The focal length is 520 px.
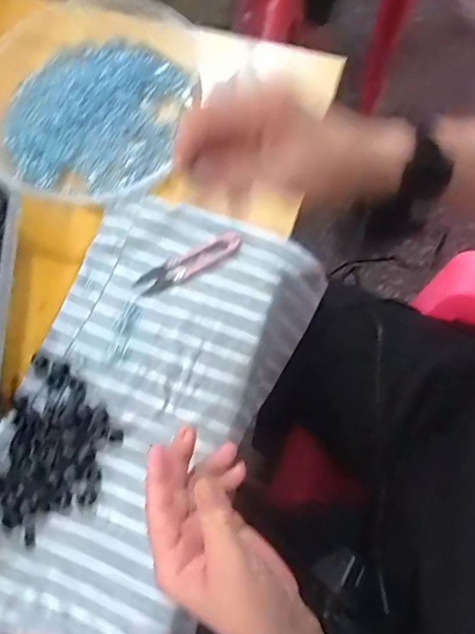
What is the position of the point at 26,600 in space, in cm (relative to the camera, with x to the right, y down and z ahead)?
(-16.6, 22.3, 40.1)

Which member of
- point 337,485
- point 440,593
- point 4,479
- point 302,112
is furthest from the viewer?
point 337,485

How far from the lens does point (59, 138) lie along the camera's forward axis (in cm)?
51.2

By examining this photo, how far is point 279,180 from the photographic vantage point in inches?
12.56

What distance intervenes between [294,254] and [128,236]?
0.15 meters

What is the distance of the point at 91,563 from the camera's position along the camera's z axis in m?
0.41

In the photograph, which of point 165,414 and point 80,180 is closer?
point 165,414

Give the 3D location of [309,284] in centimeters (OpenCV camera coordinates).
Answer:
(7.0, -3.1, 50.5)

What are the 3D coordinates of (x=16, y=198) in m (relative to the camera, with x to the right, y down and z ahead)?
(-0.195, -0.103, 0.460)

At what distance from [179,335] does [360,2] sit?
3.968ft

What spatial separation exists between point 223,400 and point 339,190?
202mm

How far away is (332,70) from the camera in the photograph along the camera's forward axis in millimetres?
547

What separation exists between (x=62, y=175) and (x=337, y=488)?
442mm

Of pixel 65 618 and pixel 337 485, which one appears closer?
pixel 65 618

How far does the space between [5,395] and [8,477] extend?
0.225 ft

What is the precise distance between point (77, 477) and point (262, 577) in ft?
0.59

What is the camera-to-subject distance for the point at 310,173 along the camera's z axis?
0.32 metres

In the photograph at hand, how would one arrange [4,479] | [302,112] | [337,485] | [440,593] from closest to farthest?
1. [302,112]
2. [440,593]
3. [4,479]
4. [337,485]

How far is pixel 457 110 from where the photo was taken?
1208 mm

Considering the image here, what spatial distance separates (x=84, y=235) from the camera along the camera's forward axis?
49.0cm

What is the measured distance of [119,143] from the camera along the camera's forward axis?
511mm

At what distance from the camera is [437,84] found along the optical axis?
1174 mm

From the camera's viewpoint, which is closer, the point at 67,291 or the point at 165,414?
the point at 165,414
